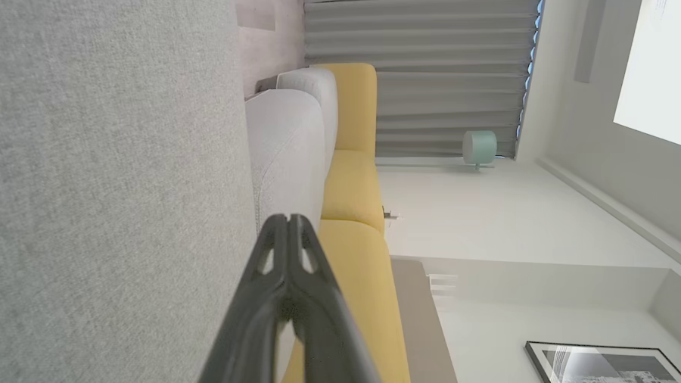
Going by depth from the camera, is the spot at 434,257 the nearer one relative to the spot at 523,140? Reply YES or NO. -> YES
So how far away from us is the spot at 542,98 in this picture, in m? -> 3.64
dist the spot at 558,7 to the spot at 434,257, in m? -> 2.63
Please compute the straight-line distance between the spot at 523,140 and the spot at 147,77. (Unit: m) -> 4.07
Depth reading at the spot at 224,269, in m? -> 0.30
